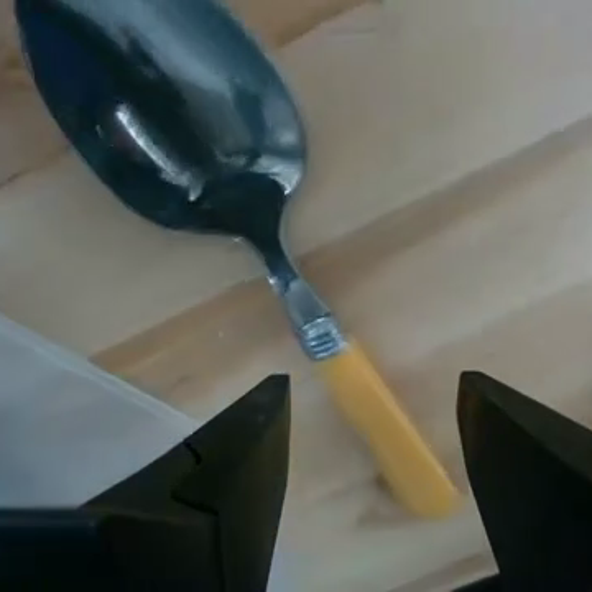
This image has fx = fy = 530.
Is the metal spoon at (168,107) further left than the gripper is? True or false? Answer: True
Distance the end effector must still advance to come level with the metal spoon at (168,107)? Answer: 1.0 cm more.
